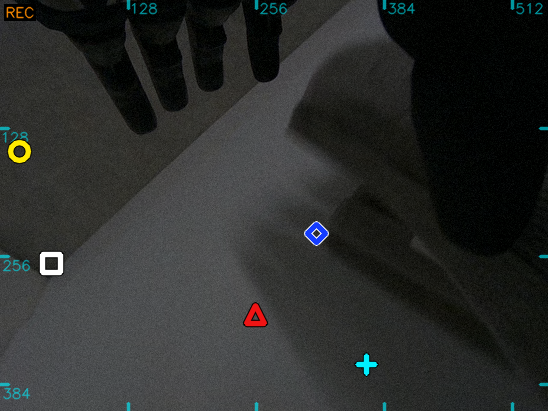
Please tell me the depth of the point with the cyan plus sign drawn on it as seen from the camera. Somewhere near 14 cm.
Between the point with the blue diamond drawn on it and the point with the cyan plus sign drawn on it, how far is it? They're about 9 cm apart.
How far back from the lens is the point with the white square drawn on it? Approximately 63 cm.
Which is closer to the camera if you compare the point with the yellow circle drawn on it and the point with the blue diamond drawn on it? The point with the blue diamond drawn on it, it seems.
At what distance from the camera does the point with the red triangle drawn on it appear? 19 cm from the camera.
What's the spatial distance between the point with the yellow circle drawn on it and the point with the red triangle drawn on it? 57 cm
